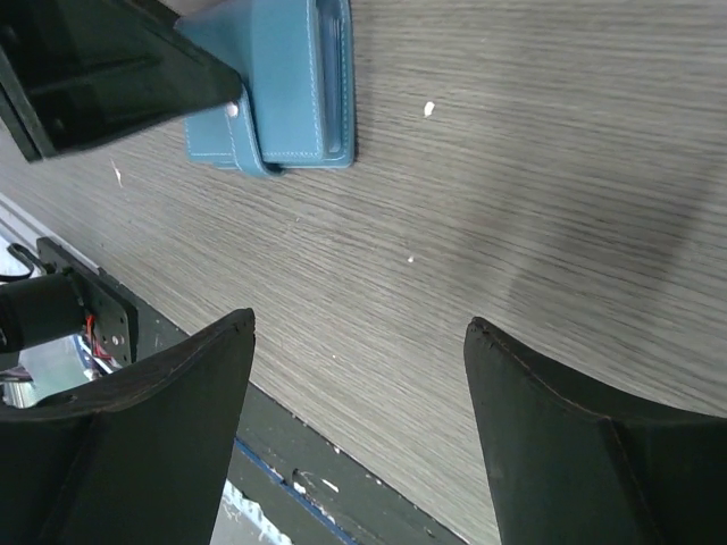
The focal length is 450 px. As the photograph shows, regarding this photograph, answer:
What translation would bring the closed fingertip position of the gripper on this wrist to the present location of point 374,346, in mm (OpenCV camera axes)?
(7, 19, 71)

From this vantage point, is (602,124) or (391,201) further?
(391,201)

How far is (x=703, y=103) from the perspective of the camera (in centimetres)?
12.1

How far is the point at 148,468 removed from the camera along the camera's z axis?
78 mm

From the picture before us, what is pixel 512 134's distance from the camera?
0.154 m

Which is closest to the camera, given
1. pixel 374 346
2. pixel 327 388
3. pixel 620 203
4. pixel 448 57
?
pixel 620 203

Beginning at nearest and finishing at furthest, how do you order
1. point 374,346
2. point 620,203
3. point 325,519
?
point 620,203 → point 374,346 → point 325,519

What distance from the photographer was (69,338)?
0.507m

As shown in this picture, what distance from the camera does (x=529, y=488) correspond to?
9.1 centimetres

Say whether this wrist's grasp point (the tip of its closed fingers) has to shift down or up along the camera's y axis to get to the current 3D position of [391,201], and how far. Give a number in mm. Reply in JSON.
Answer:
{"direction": "up", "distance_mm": 48}

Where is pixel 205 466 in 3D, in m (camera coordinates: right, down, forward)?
(-0.038, 0.047, 0.106)

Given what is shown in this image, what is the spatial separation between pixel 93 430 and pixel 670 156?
15.4 centimetres

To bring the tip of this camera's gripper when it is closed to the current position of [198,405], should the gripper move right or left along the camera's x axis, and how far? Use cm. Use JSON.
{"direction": "left", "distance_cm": 3.5}

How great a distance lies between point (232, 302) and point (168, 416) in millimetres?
208

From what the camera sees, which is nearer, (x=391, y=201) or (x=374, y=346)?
(x=391, y=201)

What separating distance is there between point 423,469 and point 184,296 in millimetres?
208

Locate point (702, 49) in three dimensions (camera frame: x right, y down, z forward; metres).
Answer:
(0.091, -0.060, 0.118)

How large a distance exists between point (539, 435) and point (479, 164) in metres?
0.106

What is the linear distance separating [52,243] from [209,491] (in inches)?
18.37

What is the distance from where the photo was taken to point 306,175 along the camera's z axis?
220mm

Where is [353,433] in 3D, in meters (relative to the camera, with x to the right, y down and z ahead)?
(-0.006, 0.089, 0.246)

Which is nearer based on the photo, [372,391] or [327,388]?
[372,391]

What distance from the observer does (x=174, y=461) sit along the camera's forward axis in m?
0.089

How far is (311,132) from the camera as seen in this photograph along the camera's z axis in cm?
18.3

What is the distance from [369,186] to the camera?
0.198 m

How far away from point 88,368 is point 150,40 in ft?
1.403

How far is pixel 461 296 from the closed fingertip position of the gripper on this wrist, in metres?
0.054
